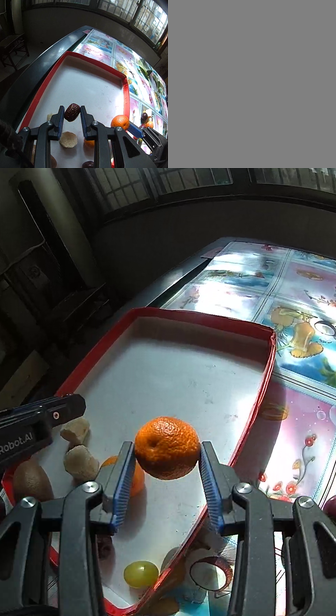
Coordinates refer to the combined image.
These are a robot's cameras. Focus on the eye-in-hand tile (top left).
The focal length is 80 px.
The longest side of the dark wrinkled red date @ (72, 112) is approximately 1 inch.
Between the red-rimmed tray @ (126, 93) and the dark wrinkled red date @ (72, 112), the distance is 7 inches.
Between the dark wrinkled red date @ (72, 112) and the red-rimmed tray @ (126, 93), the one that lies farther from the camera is the red-rimmed tray.
